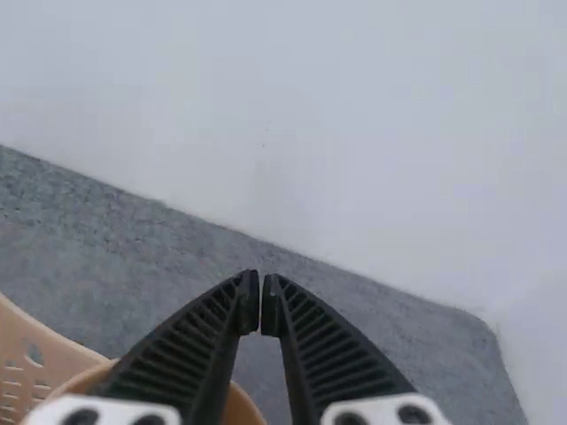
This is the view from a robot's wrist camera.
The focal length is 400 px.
Operator: How far back from the lens is pixel (x=375, y=116) (meters)? Answer in JSON.
Robot: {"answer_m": 0.422}
Operator: Report the depth value at pixel (x=101, y=410). Use meters. Answer in JSON.
Robot: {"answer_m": 0.070}
Operator: I'm checking: pixel (x=353, y=146) further than 1 metre from the camera? Answer in JSON.
Robot: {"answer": false}
Operator: I want to know how far pixel (x=484, y=194) is from the camera. Use meters. Answer in JSON.
Robot: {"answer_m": 0.493}
Operator: Estimate the camera's range to pixel (x=296, y=63). Use meters. Answer in JSON.
Robot: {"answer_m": 0.383}
Operator: Tell me how much more distant pixel (x=425, y=315) is than pixel (x=436, y=49). Use meters. Answer in JSON.
Robot: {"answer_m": 0.174}
Operator: Work out how far pixel (x=375, y=116) is from pixel (x=296, y=63). Use meters. Answer in JSON.
Robot: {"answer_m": 0.101}
